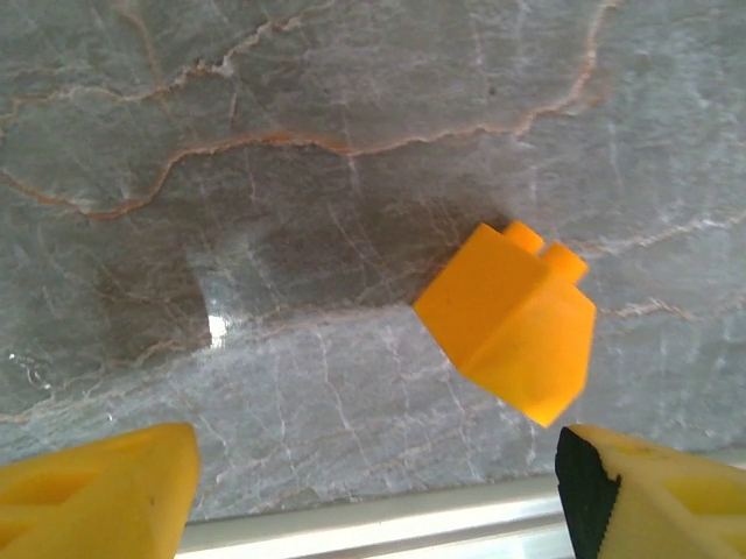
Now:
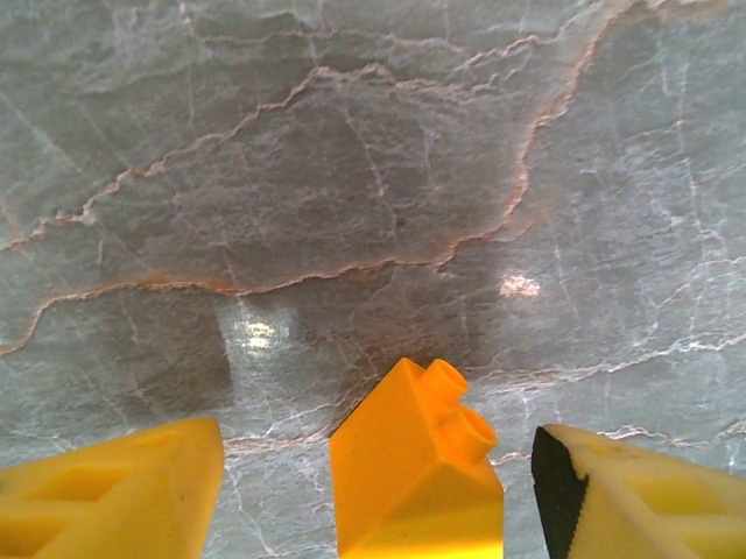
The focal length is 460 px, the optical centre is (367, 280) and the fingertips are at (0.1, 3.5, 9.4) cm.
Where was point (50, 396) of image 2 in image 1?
[167, 256]
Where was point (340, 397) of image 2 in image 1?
[425, 264]
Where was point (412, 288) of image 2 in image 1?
[494, 155]
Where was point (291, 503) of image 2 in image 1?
[371, 374]
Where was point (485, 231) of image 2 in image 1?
[557, 104]
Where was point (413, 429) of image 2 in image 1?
[515, 261]
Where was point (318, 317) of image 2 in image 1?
[416, 180]
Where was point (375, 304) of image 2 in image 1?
[464, 170]
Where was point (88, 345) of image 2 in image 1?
[209, 202]
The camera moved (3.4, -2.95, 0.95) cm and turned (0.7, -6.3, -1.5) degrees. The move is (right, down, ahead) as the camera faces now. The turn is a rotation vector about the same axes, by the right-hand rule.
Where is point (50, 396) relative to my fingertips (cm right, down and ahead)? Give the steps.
In image 1: (167, 256)
Lens distortion: small
Corrected for the turn = (167, 256) rotated by (-0.7, 6.3, 1.5) degrees = (225, 258)
Parallax in x = 225 - 50 = 175 px
Pixels from centre = 225 - 367 = -142 px
Depth = (focal length * move right - pixels from centre * move ahead) / parallax = (460 * 3.4 - (-142) * 0.95) / 175 = (1564 - (-134.9)) / 175 = 1698.9 / 175 = 9.7 cm
Right of the camera = (x - centre x) * depth / focal length = (50 - 367) * 9.7 / 460 = -6.7 cm
Down from the camera = (y - centre y) * depth / focal length = (396 - 280) * 9.7 / 460 = 2.4 cm
Offset = (right, down, depth) - fingertips = (-6.7, 2.4, 9.7) - (0.1, 3.5, 9.4) = (-6.8, -1.1, 0.3) cm
Would the fingertips close on that exact spot? no
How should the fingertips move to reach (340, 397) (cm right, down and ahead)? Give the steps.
In image 1: (425, 264)
Lens distortion: small
Corrected for the turn = (425, 264) rotated by (-0.7, 6.3, 1.5) degrees = (478, 272)
Parallax in x = 478 - 340 = 138 px
Pixels from centre = 478 - 367 = 111 px
Depth = (focal length * move right - pixels from centre * move ahead) / parallax = (460 * 3.4 - 111 * 0.95) / 138 = (1564 - 105.45) / 138 = 1458.55 / 138 = 10.6 cm
Right of the camera = (x - centre x) * depth / focal length = (340 - 367) * 10.6 / 460 = -0.6 cm
Down from the camera = (y - centre y) * depth / focal length = (397 - 280) * 10.6 / 460 = 2.7 cm
Offset = (right, down, depth) - fingertips = (-0.6, 2.7, 10.6) - (0.1, 3.5, 9.4) = (-0.7, -0.8, 1.2) cm
Would the fingertips close on that exact spot? maybe
